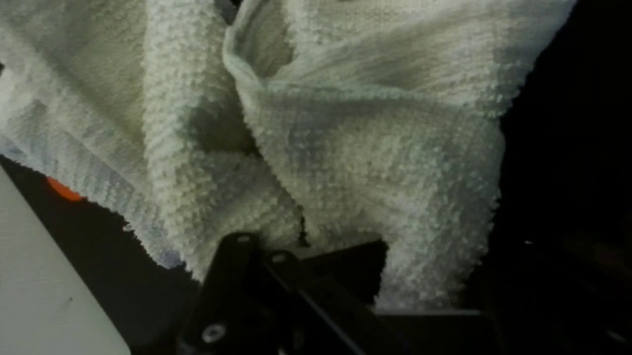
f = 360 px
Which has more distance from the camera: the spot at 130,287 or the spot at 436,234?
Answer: the spot at 130,287
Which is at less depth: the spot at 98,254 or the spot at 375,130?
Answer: the spot at 375,130
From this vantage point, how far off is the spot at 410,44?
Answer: approximately 11.3 cm
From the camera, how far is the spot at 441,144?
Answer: approximately 11.1 cm
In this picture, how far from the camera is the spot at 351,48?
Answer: approximately 11.5 cm
